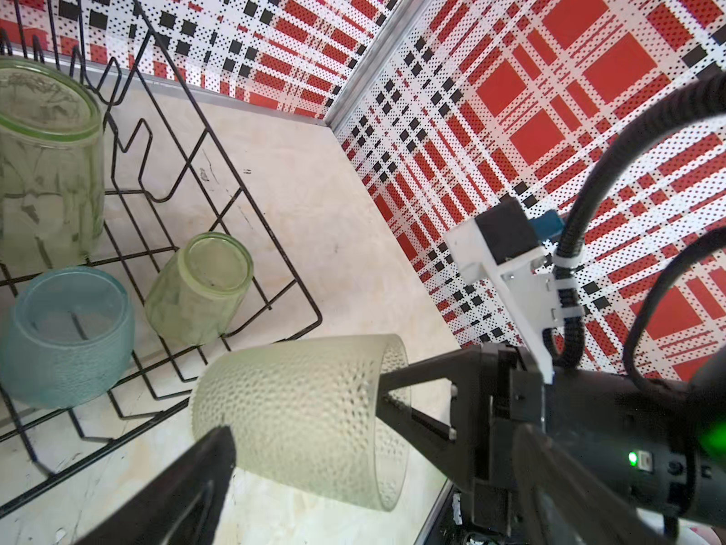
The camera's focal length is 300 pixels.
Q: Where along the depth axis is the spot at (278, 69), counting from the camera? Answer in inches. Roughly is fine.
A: It's roughly 25 inches from the lens.
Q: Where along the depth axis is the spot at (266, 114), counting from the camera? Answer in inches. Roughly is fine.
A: It's roughly 26 inches from the lens.
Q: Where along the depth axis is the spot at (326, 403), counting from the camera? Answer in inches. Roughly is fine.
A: It's roughly 6 inches from the lens.
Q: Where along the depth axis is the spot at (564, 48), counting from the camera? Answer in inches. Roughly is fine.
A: It's roughly 20 inches from the lens.
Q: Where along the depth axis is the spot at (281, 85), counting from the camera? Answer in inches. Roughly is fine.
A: It's roughly 26 inches from the lens.
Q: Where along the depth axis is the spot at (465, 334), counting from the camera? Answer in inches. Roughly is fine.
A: It's roughly 29 inches from the lens.
